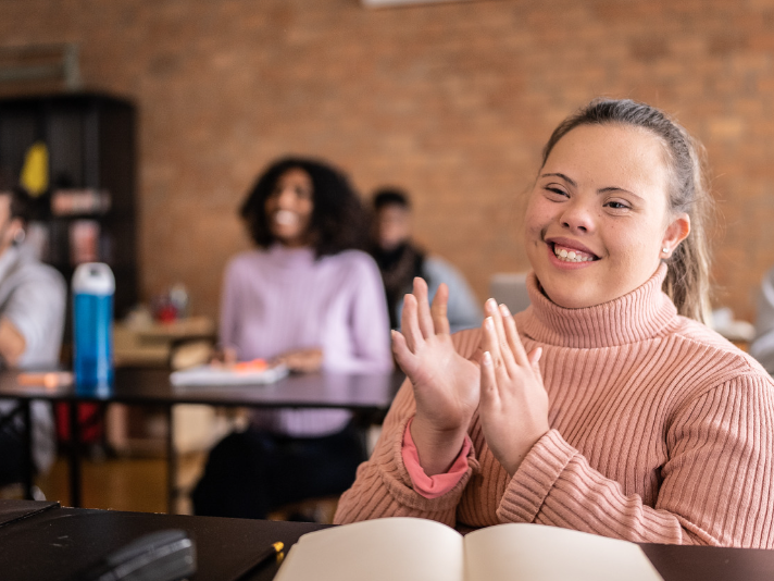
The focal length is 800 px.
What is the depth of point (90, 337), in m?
2.21
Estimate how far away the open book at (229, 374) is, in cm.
219.5
